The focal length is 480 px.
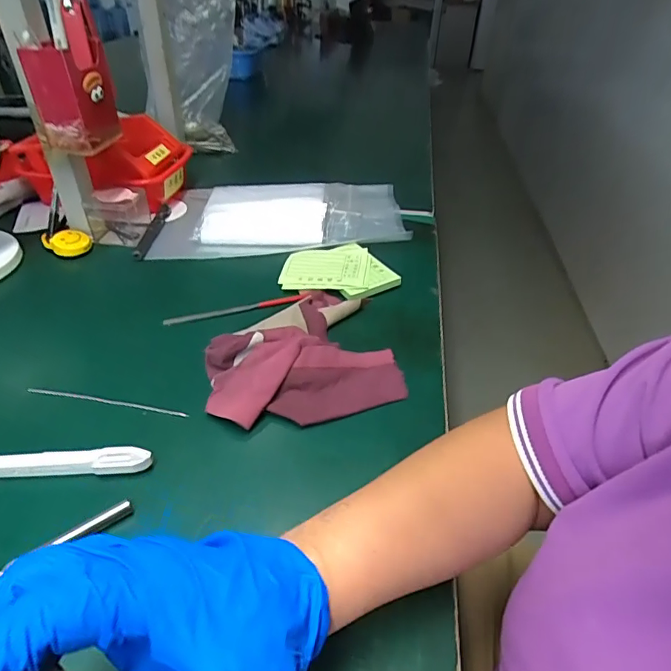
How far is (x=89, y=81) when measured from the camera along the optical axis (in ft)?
1.639

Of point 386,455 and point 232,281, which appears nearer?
point 386,455

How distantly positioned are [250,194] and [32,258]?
10.91 inches

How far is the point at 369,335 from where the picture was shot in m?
0.476

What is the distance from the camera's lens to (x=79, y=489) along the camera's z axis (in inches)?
13.44

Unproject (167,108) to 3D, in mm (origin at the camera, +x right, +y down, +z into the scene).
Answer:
(-289, -389, 829)

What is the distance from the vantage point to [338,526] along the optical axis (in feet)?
0.801

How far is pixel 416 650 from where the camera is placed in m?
0.265

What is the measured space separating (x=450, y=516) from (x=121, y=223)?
561 millimetres

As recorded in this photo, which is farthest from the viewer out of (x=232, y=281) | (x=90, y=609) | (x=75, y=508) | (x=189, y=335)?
(x=232, y=281)

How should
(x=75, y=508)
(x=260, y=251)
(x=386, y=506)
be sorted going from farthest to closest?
1. (x=260, y=251)
2. (x=75, y=508)
3. (x=386, y=506)

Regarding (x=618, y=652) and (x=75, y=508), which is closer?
(x=618, y=652)

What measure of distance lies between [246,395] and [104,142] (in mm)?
348

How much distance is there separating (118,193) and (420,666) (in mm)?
594

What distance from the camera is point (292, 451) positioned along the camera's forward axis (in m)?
0.371

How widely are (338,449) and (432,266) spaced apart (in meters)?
0.295

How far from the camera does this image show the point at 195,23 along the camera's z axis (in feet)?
2.841

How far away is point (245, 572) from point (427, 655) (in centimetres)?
13.5

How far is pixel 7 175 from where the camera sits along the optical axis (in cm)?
65.3

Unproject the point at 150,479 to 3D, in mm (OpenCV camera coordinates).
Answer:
(-134, 105, 352)

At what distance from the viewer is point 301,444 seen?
0.375 metres

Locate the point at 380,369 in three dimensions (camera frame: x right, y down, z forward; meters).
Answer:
(0.040, 0.031, 0.434)

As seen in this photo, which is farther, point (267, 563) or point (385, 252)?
point (385, 252)
